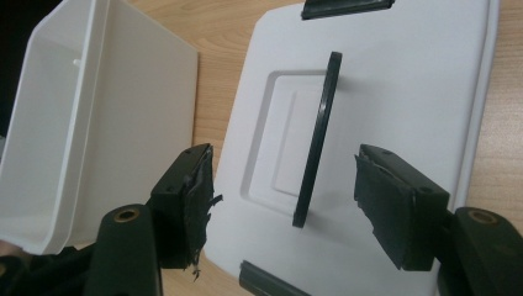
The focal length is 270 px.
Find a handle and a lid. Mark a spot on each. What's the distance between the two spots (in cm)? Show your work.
Handle: pixel (317, 138), depth ≈ 15.3 cm
Lid: pixel (400, 86), depth ≈ 16.6 cm
Offset across the image ≈ 6.4 cm
Depth offset = 16.6 - 15.3 = 1.3 cm
Straight-line distance = √(offset across the image² + depth offset²) = √(6.4² + 1.3²) = 6.5 cm
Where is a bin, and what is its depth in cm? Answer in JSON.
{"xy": [93, 123], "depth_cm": 21.0}
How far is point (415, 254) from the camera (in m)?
0.071
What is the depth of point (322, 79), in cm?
20.3
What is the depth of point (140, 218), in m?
0.066
